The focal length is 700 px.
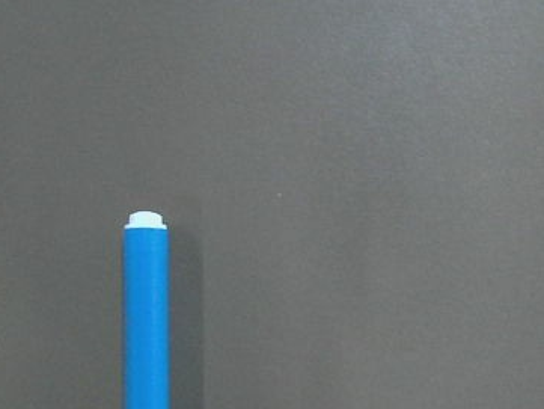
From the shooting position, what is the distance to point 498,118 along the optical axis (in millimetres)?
261

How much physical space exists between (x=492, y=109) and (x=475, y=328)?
8.1 centimetres

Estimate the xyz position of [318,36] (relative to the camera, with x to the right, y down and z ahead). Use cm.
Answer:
(1.8, -6.4, 26.8)

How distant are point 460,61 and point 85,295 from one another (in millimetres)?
166

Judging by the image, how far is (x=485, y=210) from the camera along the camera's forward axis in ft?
0.842

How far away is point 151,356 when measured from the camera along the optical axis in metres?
0.243

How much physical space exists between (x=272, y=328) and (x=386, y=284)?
0.045 m

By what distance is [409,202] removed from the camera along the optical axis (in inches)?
10.16

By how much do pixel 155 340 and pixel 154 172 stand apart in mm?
63

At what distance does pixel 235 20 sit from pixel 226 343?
123 mm

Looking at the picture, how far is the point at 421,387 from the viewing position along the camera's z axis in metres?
0.249

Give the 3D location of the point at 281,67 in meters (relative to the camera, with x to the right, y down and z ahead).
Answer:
(0.003, -0.052, 0.267)

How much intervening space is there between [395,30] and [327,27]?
0.026m

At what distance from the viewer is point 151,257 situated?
0.812 ft

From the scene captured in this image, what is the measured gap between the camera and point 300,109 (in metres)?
0.264

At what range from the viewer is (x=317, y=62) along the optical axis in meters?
0.266

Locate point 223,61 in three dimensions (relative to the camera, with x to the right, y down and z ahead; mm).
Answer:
(-18, -55, 268)

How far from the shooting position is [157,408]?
0.241 metres
